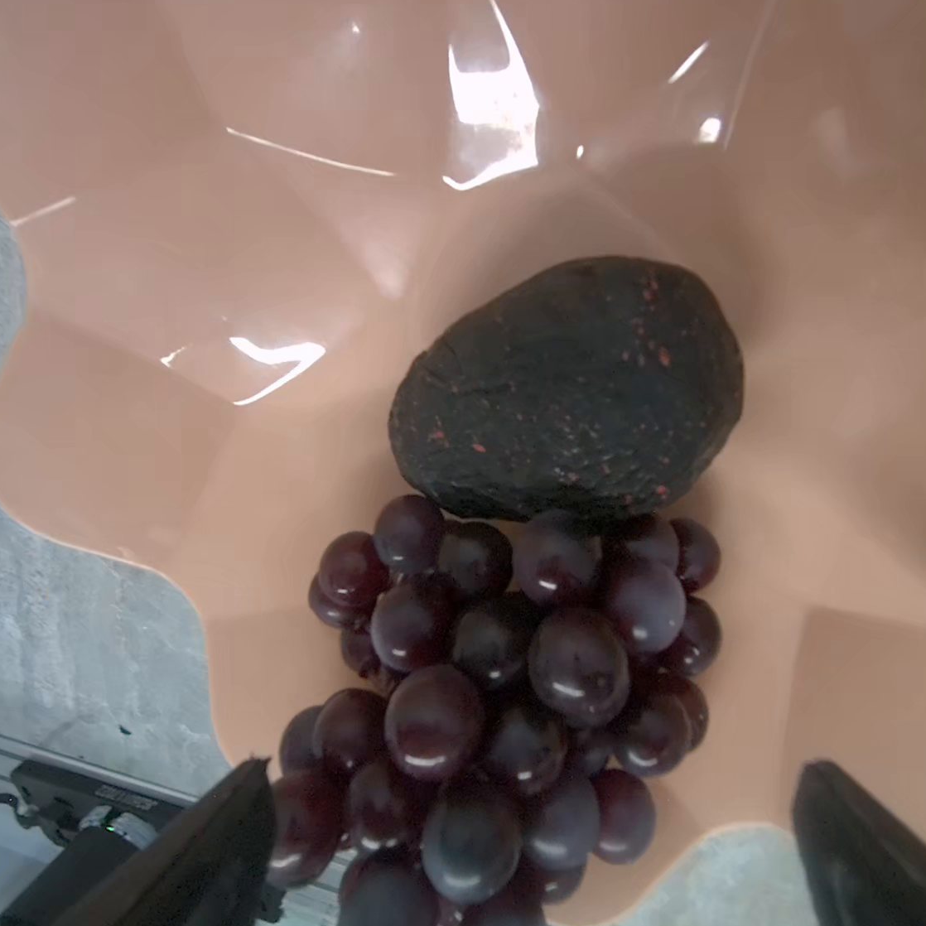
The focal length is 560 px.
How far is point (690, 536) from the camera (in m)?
0.139
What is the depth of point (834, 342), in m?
0.131
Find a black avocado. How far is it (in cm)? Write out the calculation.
Location: (571, 400)
Edge pixels: (397, 388), (742, 388)
Apparent size = 742 - 397 = 345 px
Real size ≈ 7.3 cm
Distance = focal length * real size / apparent size = 560 * 7.3 / 345 = 11.8 cm
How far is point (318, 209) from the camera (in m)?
0.142
